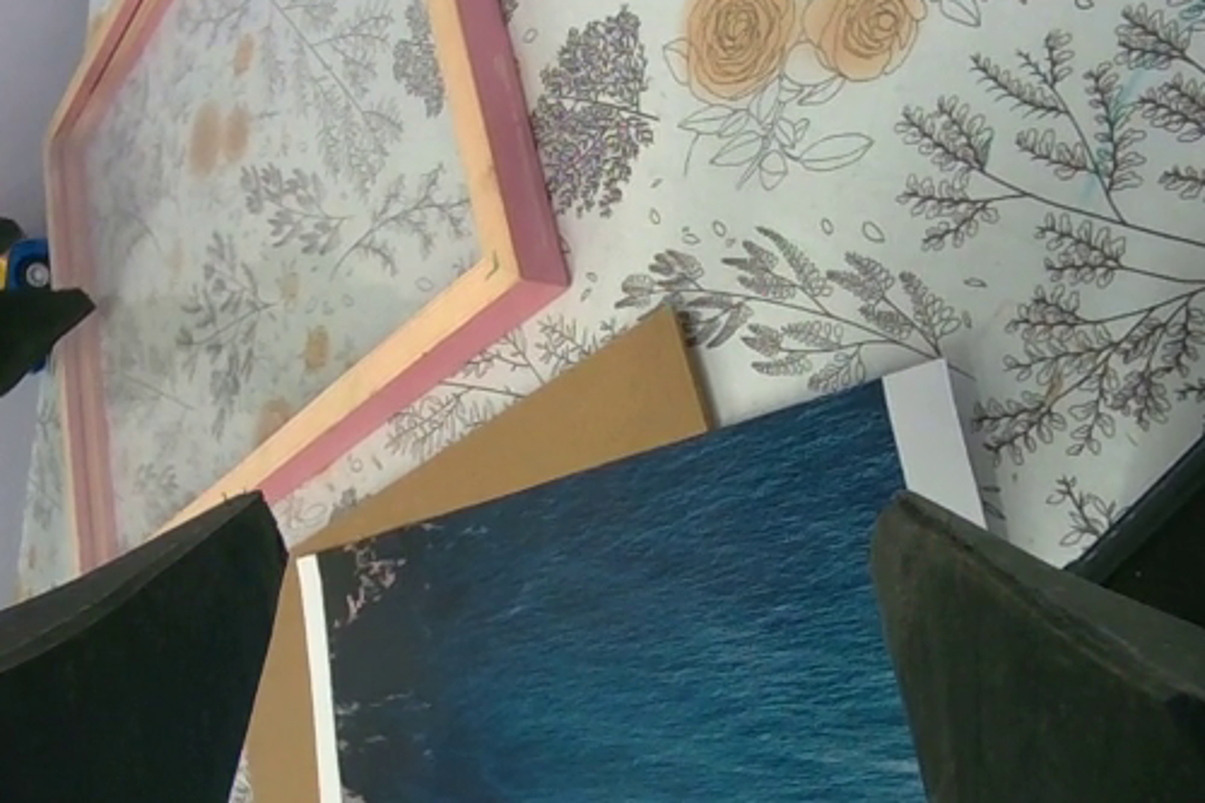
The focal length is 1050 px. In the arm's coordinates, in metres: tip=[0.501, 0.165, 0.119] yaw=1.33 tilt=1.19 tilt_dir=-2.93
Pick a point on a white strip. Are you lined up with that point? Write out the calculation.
White strip: at (309, 565)
Going straight down, the gripper lands at: (962, 506)
Error right in the picture ≈ -0.285 m
Error up in the picture ≈ -0.023 m
Picture right, in the arm's axes = (cos(yaw), sin(yaw)) = (cos(1.33), sin(1.33)) = (0.238, 0.971)
Picture up, in the arm's axes = (-sin(yaw), cos(yaw)) = (-0.971, 0.238)
Move = error right · picture right + error up · picture up = -0.285 · (0.238, 0.971) + (-0.023) · (-0.971, 0.238) = (-0.045, -0.282) m
Goal = tip + move = (0.501, 0.165) + (-0.045, -0.282) = (0.456, -0.117) m
Length of the move = √((-0.045)² + (-0.282)²) = 0.286 m
Lined up (within 0.02 m)? 0.286 ≥ 0.02, so no
